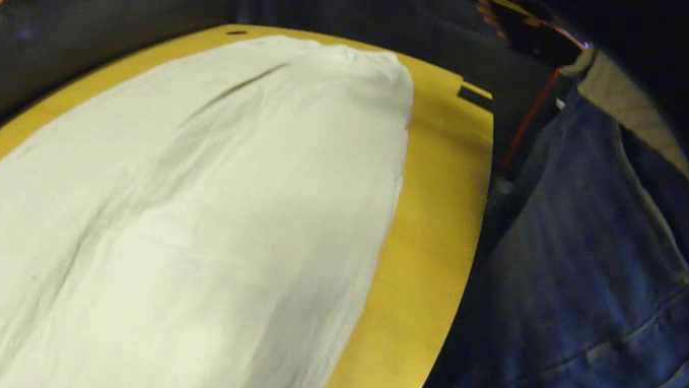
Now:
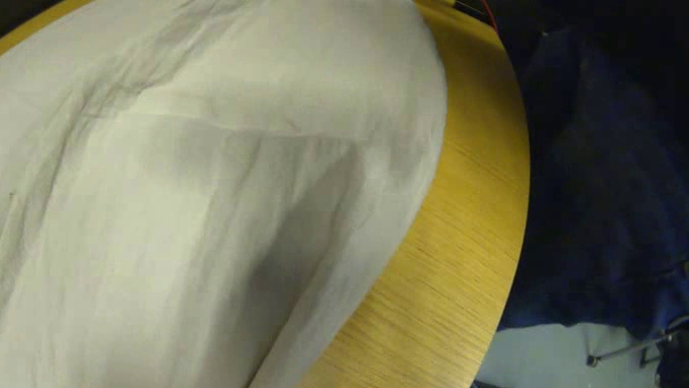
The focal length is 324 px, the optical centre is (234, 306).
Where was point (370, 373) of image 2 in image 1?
out of view
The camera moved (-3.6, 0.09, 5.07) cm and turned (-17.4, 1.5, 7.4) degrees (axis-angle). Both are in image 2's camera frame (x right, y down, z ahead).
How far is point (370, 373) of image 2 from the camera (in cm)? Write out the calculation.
Same point in image 1: out of view, so can't triangulate
Depth by eye ≈ 13.3 cm
